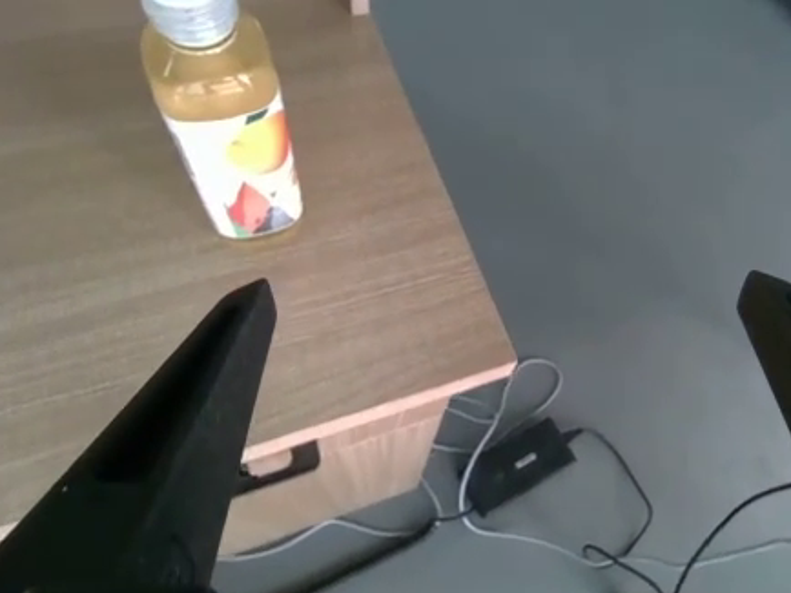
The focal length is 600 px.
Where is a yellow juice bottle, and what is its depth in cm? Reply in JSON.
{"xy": [226, 137], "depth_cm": 30.5}
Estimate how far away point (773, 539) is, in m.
1.12
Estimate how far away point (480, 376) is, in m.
0.39
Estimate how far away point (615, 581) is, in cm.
106.6
